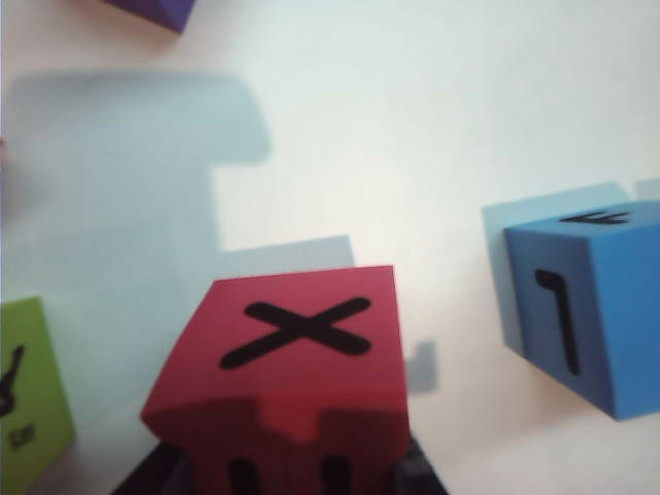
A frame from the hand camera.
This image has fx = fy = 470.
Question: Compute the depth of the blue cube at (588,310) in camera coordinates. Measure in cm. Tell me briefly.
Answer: Looking through the camera, the blue cube at (588,310) is about 12.8 centimetres away.

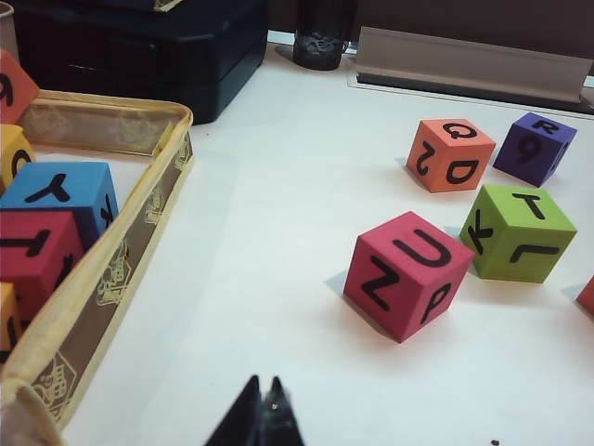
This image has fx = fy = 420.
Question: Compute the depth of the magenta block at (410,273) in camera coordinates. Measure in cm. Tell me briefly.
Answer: Looking through the camera, the magenta block at (410,273) is about 23.0 centimetres away.

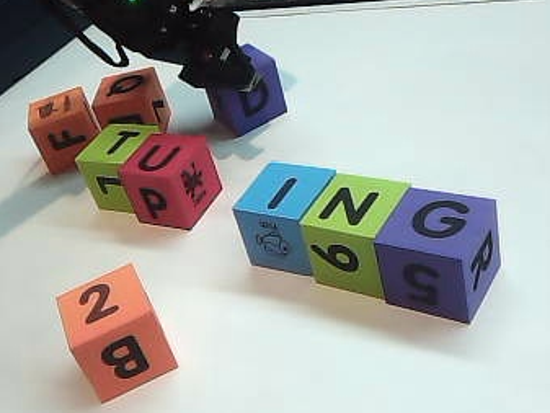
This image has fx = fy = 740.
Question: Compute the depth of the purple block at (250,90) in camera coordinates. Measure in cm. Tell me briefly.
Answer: Looking through the camera, the purple block at (250,90) is about 61.8 centimetres away.

